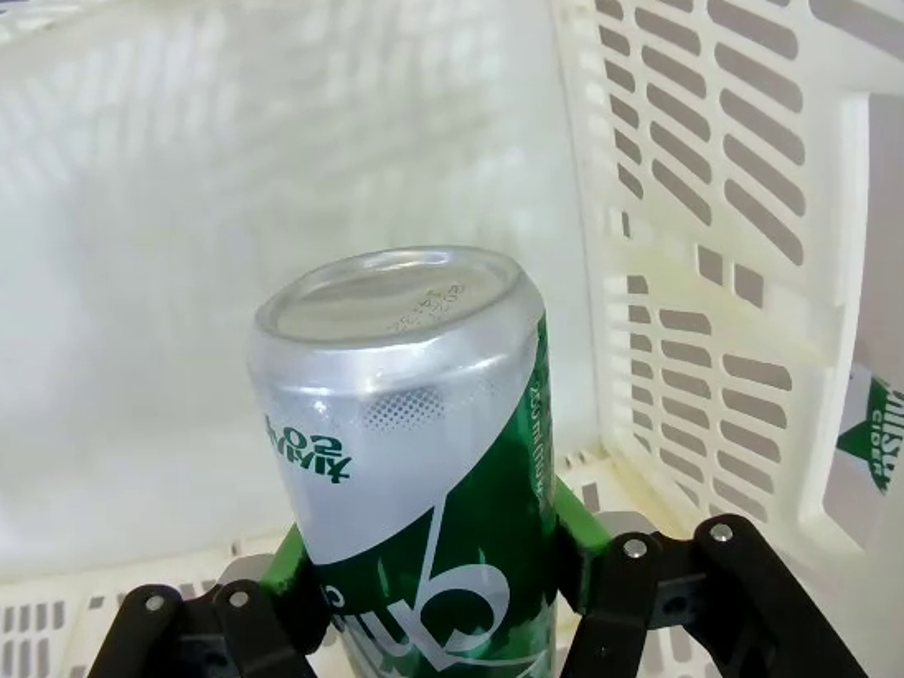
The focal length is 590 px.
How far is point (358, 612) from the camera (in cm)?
11.0
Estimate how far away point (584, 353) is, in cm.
25.3
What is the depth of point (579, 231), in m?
0.231
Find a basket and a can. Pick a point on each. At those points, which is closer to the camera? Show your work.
Basket: at (137, 119), depth ≈ 18.7 cm
Can: at (401, 375), depth ≈ 9.0 cm
Depths: 9.0 < 18.7
Answer: can
